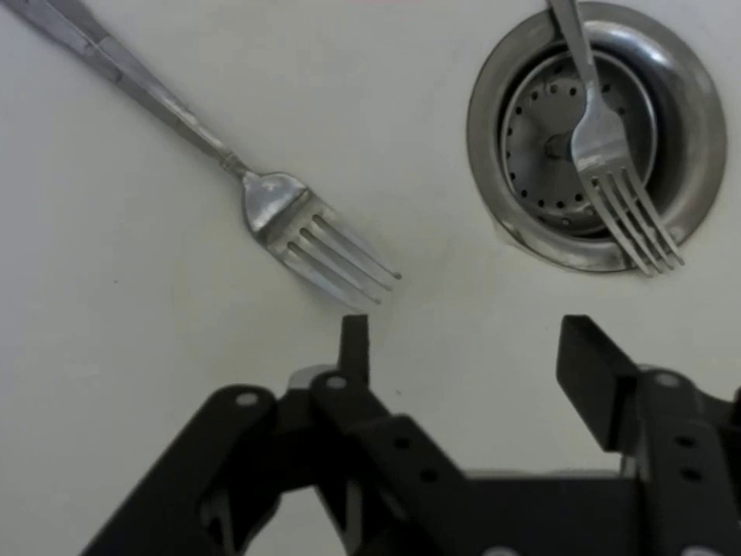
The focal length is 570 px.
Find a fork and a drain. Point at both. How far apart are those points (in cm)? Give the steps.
Fork: pixel (601, 151), depth ≈ 24.2 cm
Drain: pixel (659, 91), depth ≈ 24.2 cm
Difference in the image plane ≈ 3.5 cm
Depth difference = 24.2 − 24.2 = 0.0 cm
Distance = √(difference in the image plane² + depth difference²) = √(3.5² + 0.0²) = 3.5 cm
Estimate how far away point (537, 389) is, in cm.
22.7
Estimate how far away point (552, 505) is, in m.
0.089
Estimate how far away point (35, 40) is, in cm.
21.1
